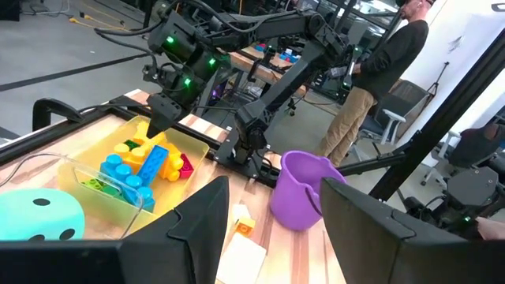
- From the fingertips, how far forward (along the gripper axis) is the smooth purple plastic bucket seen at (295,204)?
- 35.9 cm along the approach axis.
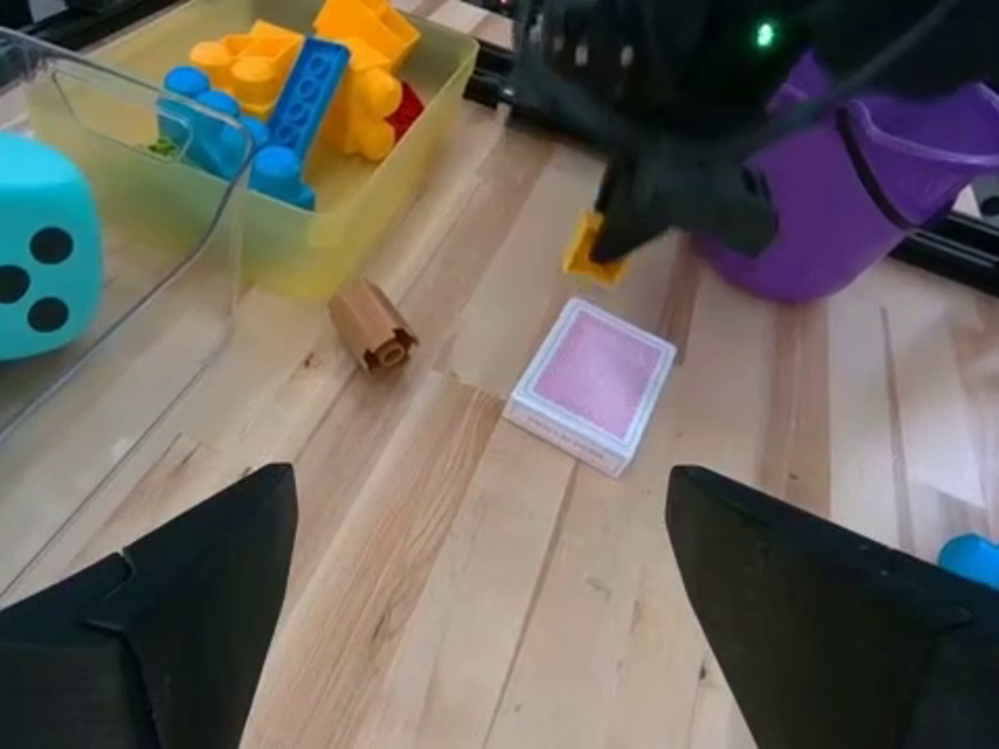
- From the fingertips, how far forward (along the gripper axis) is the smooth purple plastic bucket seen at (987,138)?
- 31.4 cm along the approach axis.
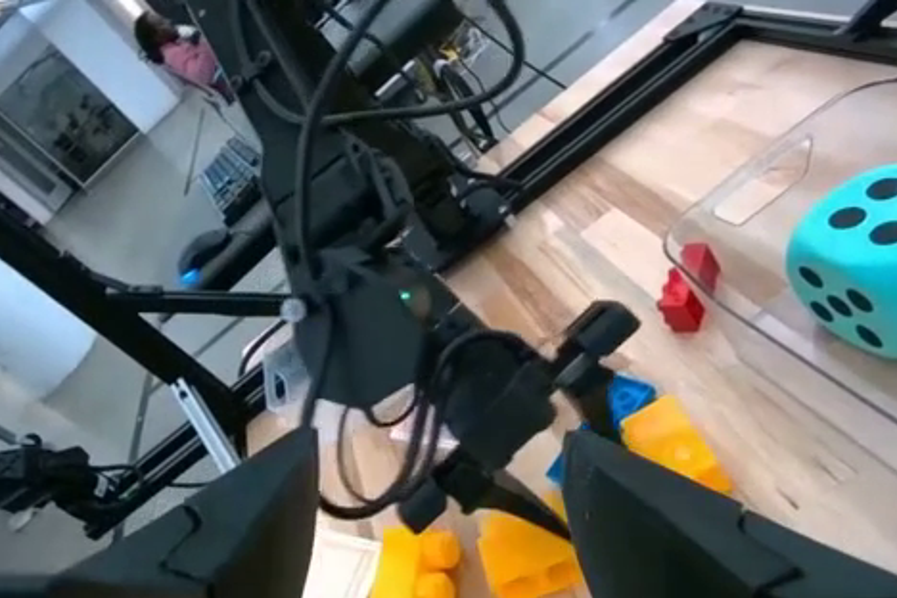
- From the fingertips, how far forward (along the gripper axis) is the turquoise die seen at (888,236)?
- 23.4 cm along the approach axis.
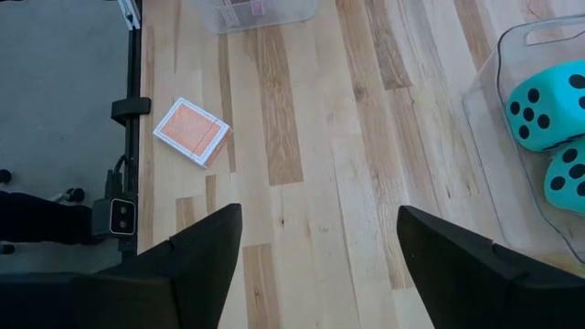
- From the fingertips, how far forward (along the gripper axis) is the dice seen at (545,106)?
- 23.4 cm along the approach axis.
